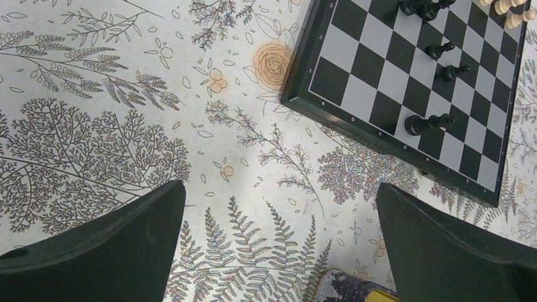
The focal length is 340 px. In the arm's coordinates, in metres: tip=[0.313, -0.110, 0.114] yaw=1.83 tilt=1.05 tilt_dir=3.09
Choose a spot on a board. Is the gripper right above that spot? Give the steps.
Board: pixel (361, 84)
Spot straight below the gripper: (213, 186)
Error right in the picture ≈ 0.123 m
Error up in the picture ≈ 0.088 m
Picture right, in the arm's axes = (cos(yaw), sin(yaw)) = (cos(1.83), sin(1.83)) = (-0.256, 0.967)
Picture up, in the arm's axes = (-sin(yaw), cos(yaw)) = (-0.967, -0.256)
Move = error right × picture right + error up × picture up = 0.123 × (-0.256, 0.967) + 0.088 × (-0.967, -0.256) = (-0.117, 0.096) m
Target = tip + move = (0.313, -0.110) + (-0.117, 0.096) = (0.196, -0.014) m
Length of the move = √((-0.117)² + 0.096²) = 0.151 m
Lined up (within 0.02 m)? 0.151 ≥ 0.02, so no
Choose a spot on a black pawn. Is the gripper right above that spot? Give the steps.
Black pawn: pixel (435, 49)
Spot straight below the gripper: (213, 186)
Error right in the picture ≈ 0.212 m
Error up in the picture ≈ 0.134 m
Picture right, in the arm's axes = (cos(yaw), sin(yaw)) = (cos(1.83), sin(1.83)) = (-0.256, 0.967)
Picture up, in the arm's axes = (-sin(yaw), cos(yaw)) = (-0.967, -0.256)
Move = error right × picture right + error up × picture up = 0.212 × (-0.256, 0.967) + 0.134 × (-0.967, -0.256) = (-0.184, 0.171) m
Target = tip + move = (0.313, -0.110) + (-0.184, 0.171) = (0.129, 0.061) m
Length of the move = √((-0.184)² + 0.171²) = 0.251 m
Lined up (within 0.02 m)? 0.251 ≥ 0.02, so no
